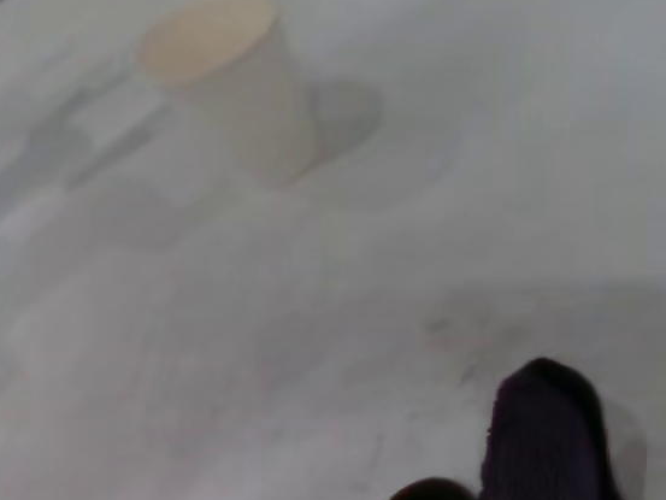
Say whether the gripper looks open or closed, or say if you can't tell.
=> Can't tell for certain
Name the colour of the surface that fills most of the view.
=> Light grey
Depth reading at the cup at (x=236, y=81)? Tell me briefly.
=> From where the picture was taken, the cup at (x=236, y=81) is about 32.3 centimeters away.
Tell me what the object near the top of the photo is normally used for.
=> It is normally used for holding drinks.
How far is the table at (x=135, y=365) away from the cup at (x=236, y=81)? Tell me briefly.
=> The table at (x=135, y=365) and the cup at (x=236, y=81) are 13.9 centimeters apart.
